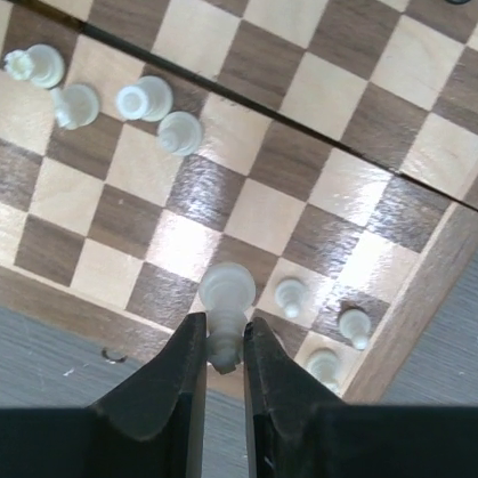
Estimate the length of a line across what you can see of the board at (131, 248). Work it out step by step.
Real size: about 14.0 cm
Edge pixels: (93, 339), (200, 86)
Size in pixels = sqrt((200 - 93)^2 + (339 - 86)^2) = 275 px
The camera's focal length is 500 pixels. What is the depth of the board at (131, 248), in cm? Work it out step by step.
Distance from the camera = focal length * real size / size in pixels = 500 * 14.0 / 275 = 25.5 cm
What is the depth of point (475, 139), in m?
0.220
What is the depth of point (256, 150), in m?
0.226
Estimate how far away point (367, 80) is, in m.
0.214
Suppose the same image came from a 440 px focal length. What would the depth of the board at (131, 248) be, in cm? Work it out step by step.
Distance from the camera = focal length * real size / size in pixels = 440 * 14.0 / 275 = 22.4 cm
